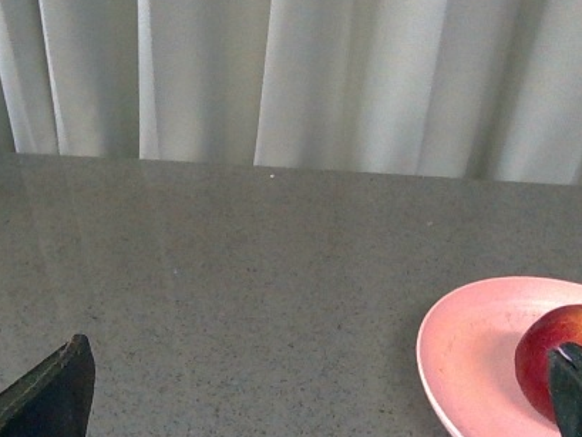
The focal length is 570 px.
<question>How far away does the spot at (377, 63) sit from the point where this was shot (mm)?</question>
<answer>674 millimetres</answer>
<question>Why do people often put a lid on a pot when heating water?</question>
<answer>A lid keeps heat in, so the water boils sooner.</answer>
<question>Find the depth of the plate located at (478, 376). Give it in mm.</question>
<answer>420 millimetres</answer>
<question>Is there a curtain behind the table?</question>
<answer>Yes, a pale curtain hangs behind the table.</answer>
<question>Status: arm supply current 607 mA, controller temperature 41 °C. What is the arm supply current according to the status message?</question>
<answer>607 mA</answer>
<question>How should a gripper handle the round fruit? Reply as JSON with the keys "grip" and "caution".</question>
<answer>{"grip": "close the fingers gently around opposite sides of the fruit", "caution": "avoid squeezing hard enough to bruise it or bumping the plate"}</answer>
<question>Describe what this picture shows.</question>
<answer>A red, round fruit sits on a pink plate at the right of a speckled grey surface, with a pale curtain behind and dark gripper fingers at the lower edges.</answer>
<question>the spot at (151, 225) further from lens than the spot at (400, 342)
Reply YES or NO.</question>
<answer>YES</answer>
